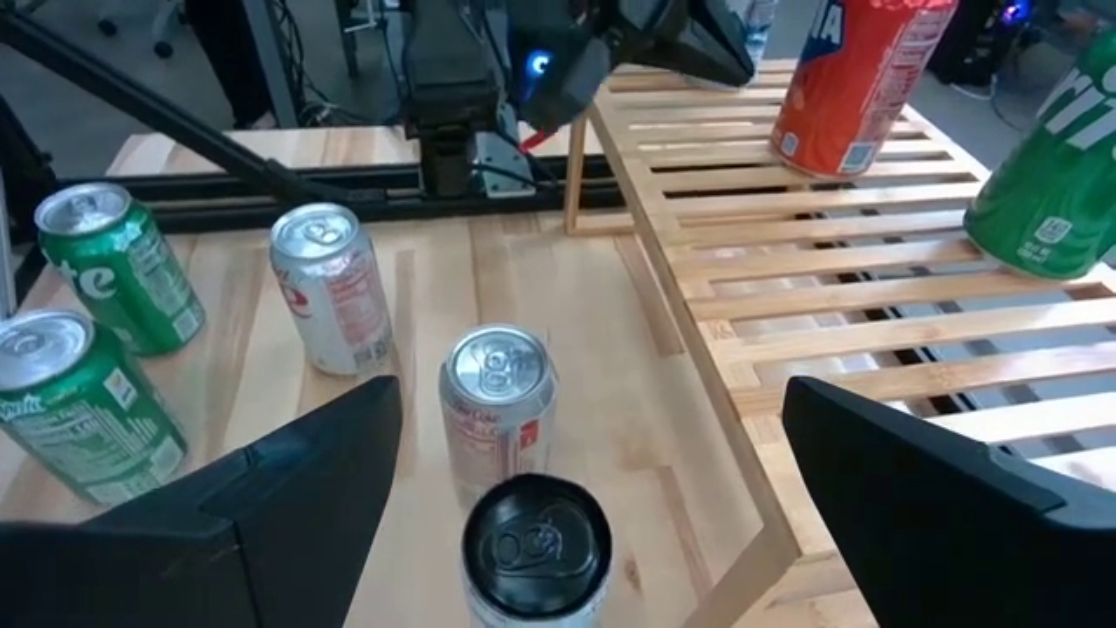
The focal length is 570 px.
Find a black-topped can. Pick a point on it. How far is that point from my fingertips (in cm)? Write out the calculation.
Where the fingertips would meet: at (611, 407), depth ≈ 10.9 cm
Black-topped can: at (536, 550), depth ≈ 20.2 cm
Ahead = object depth - fingertip depth = 20.2 - 10.9 = 9.3 cm
Right of the fingertips ≈ -1.8 cm
Down from the fingertips ≈ 6.7 cm
Total distance = √(ahead² + right² + down²) = √(9.3² + (-1.8)² + 6.7²) = 11.6 cm
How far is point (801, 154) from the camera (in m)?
0.357
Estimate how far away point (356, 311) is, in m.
0.390
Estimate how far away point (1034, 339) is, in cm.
27.9
